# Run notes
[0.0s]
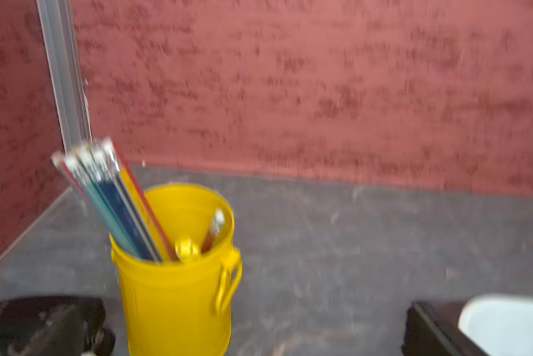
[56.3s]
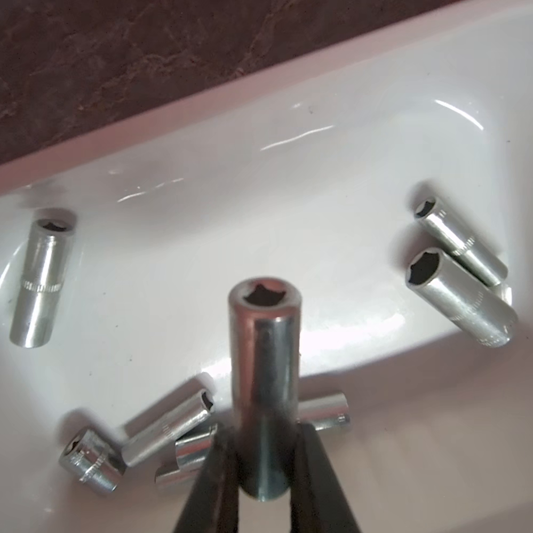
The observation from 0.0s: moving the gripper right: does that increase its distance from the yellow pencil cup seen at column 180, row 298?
Yes
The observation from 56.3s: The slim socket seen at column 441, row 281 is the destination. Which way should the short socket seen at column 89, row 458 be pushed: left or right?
Right
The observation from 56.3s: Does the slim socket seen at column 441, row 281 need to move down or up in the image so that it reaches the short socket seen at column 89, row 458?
Down
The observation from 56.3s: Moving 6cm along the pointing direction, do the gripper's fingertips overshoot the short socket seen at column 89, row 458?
Yes
